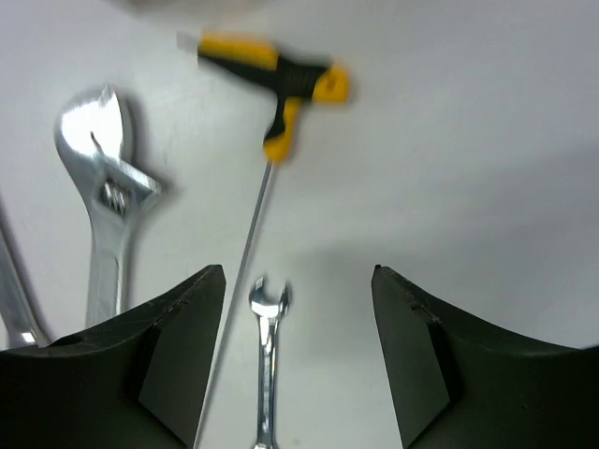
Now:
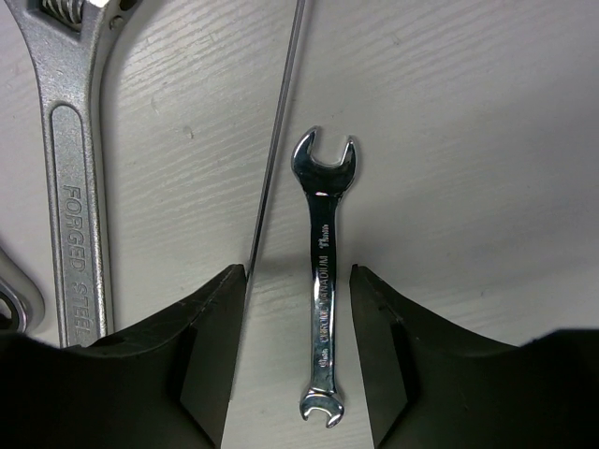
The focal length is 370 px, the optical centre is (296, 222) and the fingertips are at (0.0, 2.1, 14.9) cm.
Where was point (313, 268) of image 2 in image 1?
[260, 364]
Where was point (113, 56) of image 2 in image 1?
[140, 230]
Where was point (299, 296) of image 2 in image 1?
[250, 381]
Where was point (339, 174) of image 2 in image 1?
[279, 302]
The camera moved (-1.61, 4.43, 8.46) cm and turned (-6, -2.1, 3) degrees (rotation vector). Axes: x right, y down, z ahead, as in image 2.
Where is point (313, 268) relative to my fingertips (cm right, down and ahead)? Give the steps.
Same point in image 1: (260, 364)
Lens distortion: small
Corrected for the turn = (260, 364) rotated by (6, 2.1, -3) degrees = (281, 322)
Disparity in y = 322 - 268 = 54 px
Pixels from centre = 322 - 222 = 100 px
Depth = (focal length × move down - pixels from centre × move ahead) / disparity = (370 × 4.43 - 100 × 8.46) / 54 = (1639.1 - 846) / 54 = 793.1 / 54 = 14.7 cm
Right of the camera = (x - centre x) × depth / focal length = (313 - 296) × 14.7 / 370 = 0.7 cm
Down from the camera = (y - centre y) × depth / focal length = (268 - 222) × 14.7 / 370 = 1.8 cm
Offset = (right, down, depth) - fingertips = (0.7, 1.8, 14.7) - (0.0, 2.1, 14.9) = (0.7, -0.3, -0.2) cm
Between the fingers? yes
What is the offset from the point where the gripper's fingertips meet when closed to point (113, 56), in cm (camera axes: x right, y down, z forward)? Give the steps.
Same point in image 1: (140, 230)
Lens distortion: small
Corrected for the turn = (140, 230) rotated by (6, 2.1, -3) degrees = (155, 199)
Disparity in y = 199 - 56 = 143 px
Pixels from centre = 199 - 222 = -23 px
Depth = (focal length × move down - pixels from centre × move ahead) / disparity = (370 × 4.43 - (-23) × 8.46) / 143 = (1639.1 - (-194.58)) / 143 = 1833.68 / 143 = 12.8 cm
Right of the camera ≈ -6.4 cm
Down from the camera ≈ -5.9 cm
Offset = (right, down, depth) - fingertips = (-6.4, -5.9, 12.8) - (0.0, 2.1, 14.9) = (-6.4, -8.0, -2.1) cm
Between the fingers? no
